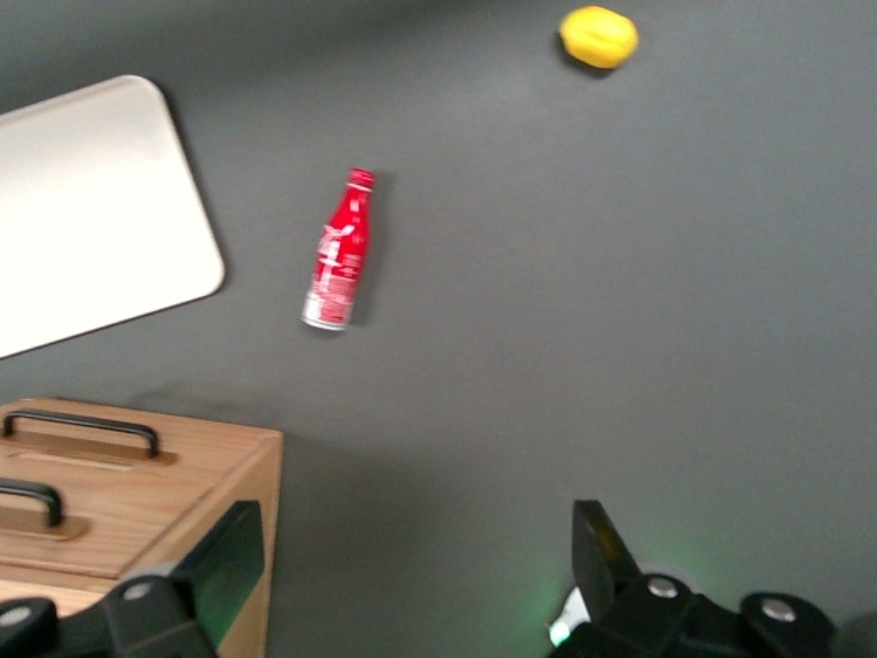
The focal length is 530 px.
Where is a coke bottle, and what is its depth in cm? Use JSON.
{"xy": [343, 247], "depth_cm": 59.9}
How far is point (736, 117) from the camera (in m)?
0.611
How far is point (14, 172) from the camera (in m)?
0.640
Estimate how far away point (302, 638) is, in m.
0.727
